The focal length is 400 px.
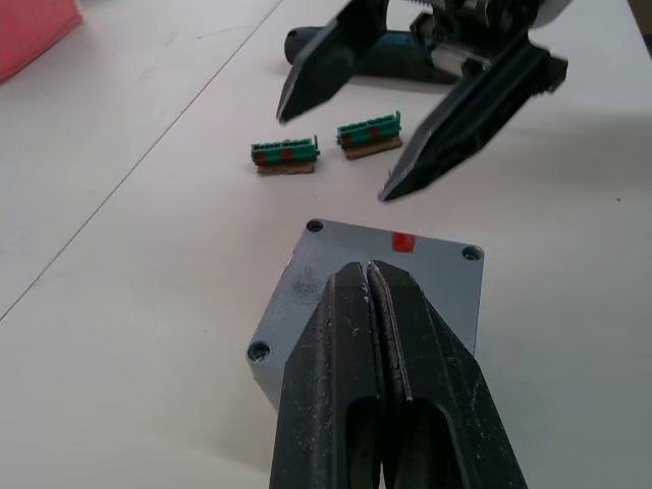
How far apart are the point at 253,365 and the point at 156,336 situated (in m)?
0.104

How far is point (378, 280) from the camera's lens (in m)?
0.081

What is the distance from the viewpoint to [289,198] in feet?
0.916

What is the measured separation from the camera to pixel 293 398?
60 millimetres

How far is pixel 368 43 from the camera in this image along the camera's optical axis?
7.73 inches

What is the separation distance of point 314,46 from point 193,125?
19.5 centimetres

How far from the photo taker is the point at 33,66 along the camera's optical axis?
17.49 inches

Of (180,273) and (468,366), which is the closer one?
(468,366)

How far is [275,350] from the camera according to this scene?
0.139 metres

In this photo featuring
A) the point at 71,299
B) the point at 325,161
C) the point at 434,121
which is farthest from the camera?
the point at 325,161

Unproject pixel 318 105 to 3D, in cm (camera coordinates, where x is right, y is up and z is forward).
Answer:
(-0.4, 6.7, 20.1)

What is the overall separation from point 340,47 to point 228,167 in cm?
14.4

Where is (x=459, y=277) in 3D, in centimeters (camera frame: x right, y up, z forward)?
(5.0, -1.4, 15.1)

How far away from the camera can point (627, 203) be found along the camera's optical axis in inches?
9.86

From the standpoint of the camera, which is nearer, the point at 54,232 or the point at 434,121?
the point at 434,121

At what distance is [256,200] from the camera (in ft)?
0.921

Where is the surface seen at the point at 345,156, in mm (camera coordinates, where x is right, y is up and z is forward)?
(14, 62, 295)

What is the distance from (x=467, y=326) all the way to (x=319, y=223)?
75 millimetres

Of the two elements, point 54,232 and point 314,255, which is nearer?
point 314,255

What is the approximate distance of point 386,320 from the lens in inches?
2.77

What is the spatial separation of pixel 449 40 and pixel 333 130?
0.166 meters

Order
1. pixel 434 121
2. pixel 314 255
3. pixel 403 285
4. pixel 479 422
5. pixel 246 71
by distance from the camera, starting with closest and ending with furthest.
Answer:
1. pixel 479 422
2. pixel 403 285
3. pixel 434 121
4. pixel 314 255
5. pixel 246 71

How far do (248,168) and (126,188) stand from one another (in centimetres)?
9.3
